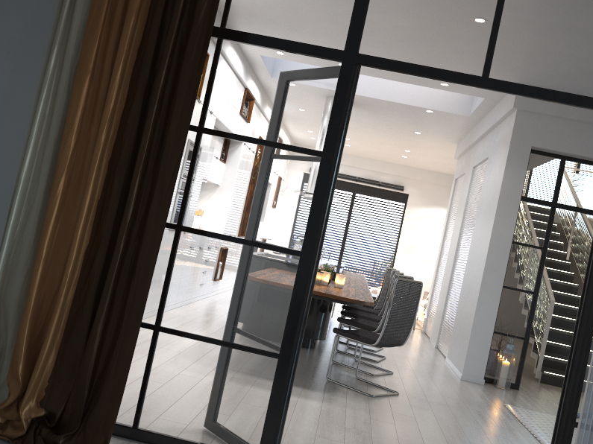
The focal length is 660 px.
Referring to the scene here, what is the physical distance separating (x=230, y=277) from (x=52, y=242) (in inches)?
33.9

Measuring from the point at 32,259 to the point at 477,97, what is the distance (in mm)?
7065

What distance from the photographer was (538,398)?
7.18m

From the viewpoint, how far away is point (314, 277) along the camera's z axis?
330cm

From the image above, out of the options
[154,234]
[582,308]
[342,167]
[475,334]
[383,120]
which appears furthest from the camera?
[342,167]

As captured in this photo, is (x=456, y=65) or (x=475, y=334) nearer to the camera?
(x=456, y=65)

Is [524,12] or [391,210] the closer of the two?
[524,12]

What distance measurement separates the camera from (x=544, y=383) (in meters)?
8.33

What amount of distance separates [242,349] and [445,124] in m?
7.70

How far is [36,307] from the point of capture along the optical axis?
307cm

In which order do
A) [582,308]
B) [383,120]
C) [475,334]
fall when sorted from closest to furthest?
[582,308], [475,334], [383,120]

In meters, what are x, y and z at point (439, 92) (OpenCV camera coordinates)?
(2.05, -1.85, 9.42)

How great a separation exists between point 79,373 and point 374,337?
330cm

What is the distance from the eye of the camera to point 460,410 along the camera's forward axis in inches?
225

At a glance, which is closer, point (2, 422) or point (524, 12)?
point (2, 422)

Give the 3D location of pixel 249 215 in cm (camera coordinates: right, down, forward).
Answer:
(-24, -3, 335)

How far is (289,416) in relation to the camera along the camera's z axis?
4384 mm

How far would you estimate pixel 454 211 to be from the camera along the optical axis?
1083 centimetres

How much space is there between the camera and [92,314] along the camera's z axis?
306 cm

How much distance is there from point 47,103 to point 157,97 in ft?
1.86

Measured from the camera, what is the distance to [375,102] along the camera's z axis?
9.75 metres

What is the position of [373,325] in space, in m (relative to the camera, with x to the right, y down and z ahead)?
(0.79, 1.06, 6.79)

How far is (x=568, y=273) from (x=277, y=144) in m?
8.63
